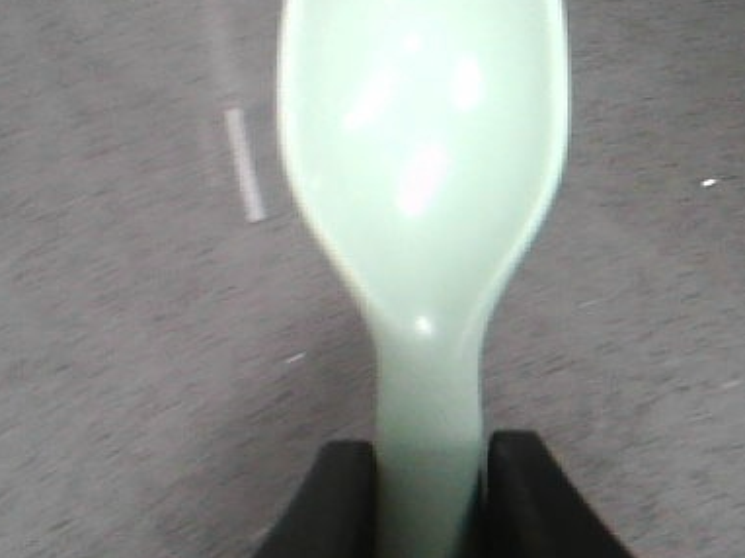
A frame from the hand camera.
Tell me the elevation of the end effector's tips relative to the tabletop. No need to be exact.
Approximately 283 millimeters
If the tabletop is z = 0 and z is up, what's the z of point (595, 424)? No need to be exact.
Approximately 0 millimeters
